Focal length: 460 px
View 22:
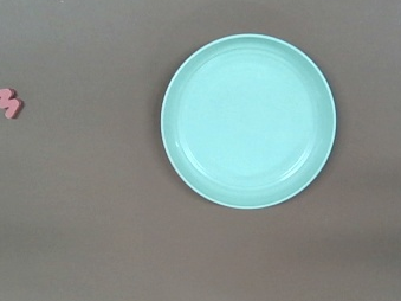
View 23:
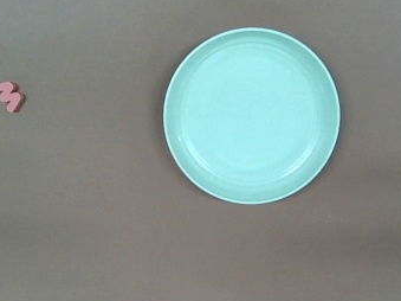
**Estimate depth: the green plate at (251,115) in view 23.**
0.534 meters

